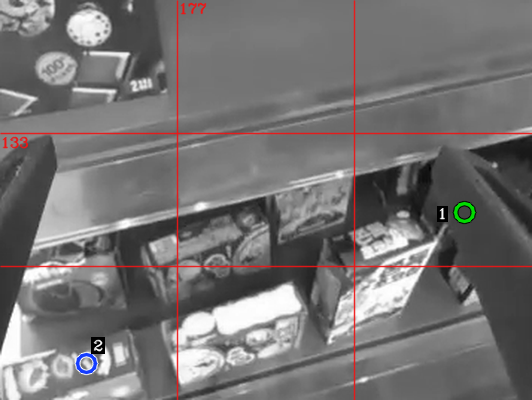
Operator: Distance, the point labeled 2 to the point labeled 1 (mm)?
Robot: Approx. 438 millimetres.
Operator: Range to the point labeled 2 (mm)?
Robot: Approx. 461 millimetres.
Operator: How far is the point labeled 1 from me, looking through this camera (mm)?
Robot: Approx. 117 millimetres.
